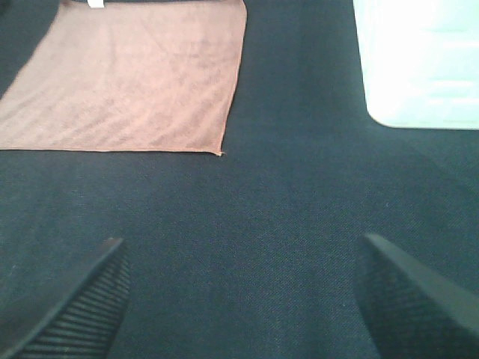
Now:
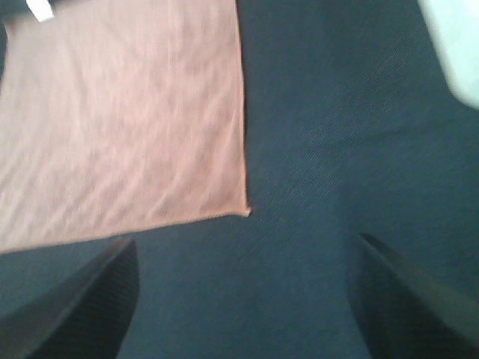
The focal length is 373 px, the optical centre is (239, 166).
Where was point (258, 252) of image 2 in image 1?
[223, 179]
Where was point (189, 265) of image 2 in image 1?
[168, 179]
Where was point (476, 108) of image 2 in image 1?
[381, 124]
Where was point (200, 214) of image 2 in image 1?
[185, 148]
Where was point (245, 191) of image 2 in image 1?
[222, 142]
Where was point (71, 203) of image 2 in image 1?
[81, 126]
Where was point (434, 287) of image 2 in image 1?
on the gripper
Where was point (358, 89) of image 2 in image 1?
[313, 101]
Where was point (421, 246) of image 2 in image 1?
[333, 190]
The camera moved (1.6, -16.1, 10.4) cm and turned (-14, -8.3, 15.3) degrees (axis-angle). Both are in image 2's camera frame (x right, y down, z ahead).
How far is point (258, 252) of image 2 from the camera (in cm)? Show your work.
In image 1: (223, 179)
Lens distortion: small
Corrected for the turn = (223, 179) rotated by (14, 8.3, -15.3) degrees = (269, 84)
Disparity in y = 84 - 252 = -168 px
Pixels from centre = 84 - 166 = -82 px
Depth = (focal length × move down - pixels from centre × move ahead) / disparity = (373 × (-16.1) - (-82) × 10.4) / (-168) = (-6005.3 - (-852.8)) / (-168) = -5152.5 / (-168) = 30.7 cm
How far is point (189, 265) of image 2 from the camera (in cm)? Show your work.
In image 1: (168, 179)
Lens distortion: small
Corrected for the turn = (168, 179) rotated by (14, 8.3, -15.3) degrees = (216, 99)
Disparity in y = 99 - 265 = -166 px
Pixels from centre = 99 - 166 = -67 px
Depth = (focal length × move down - pixels from centre × move ahead) / disparity = (373 × (-16.1) - (-67) × 10.4) / (-166) = (-6005.3 - (-696.8)) / (-166) = -5308.5 / (-166) = 32.0 cm
